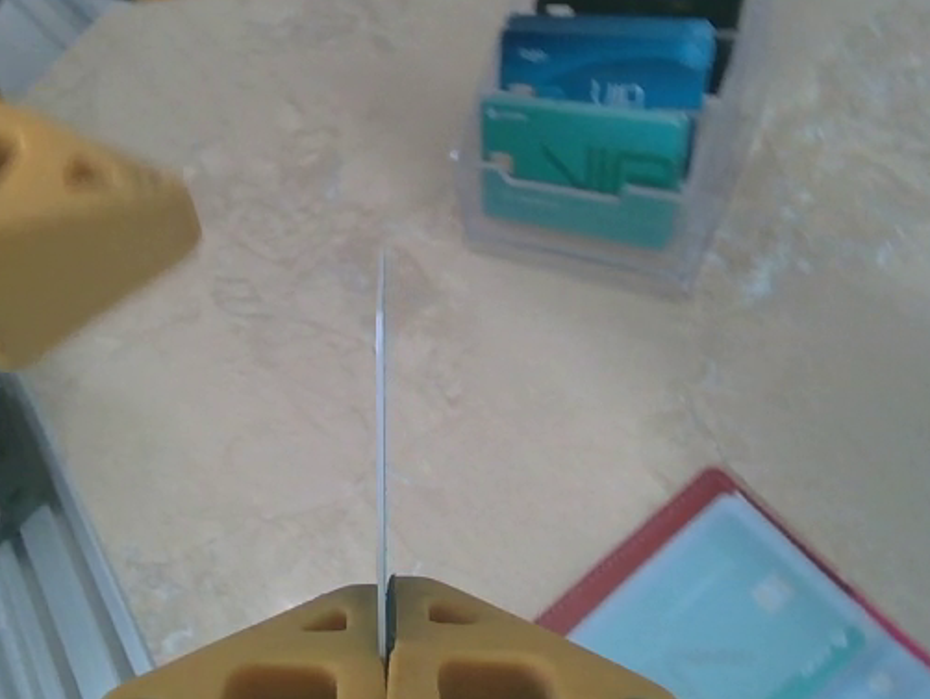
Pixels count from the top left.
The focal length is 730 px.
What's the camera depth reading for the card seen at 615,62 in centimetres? 29.2 cm
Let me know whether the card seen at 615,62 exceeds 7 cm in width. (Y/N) N
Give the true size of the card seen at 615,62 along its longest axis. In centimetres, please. 8.7 cm
